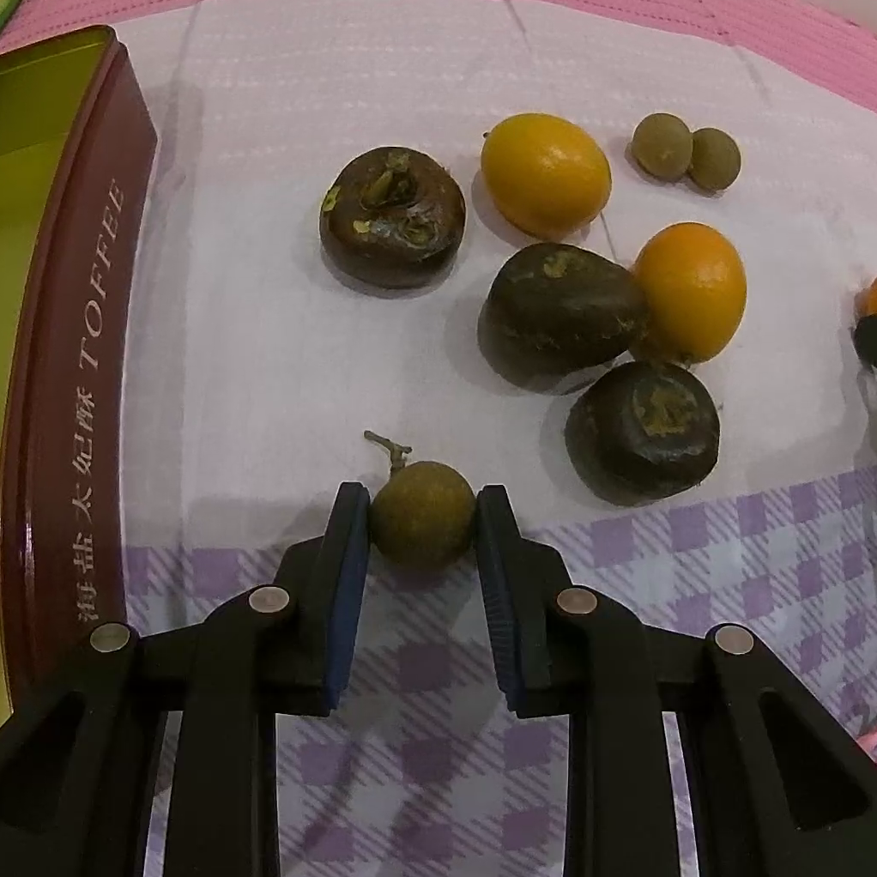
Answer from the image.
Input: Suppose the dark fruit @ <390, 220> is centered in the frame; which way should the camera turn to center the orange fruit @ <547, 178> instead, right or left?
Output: right
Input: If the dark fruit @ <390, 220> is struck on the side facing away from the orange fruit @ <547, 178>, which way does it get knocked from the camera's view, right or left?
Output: right
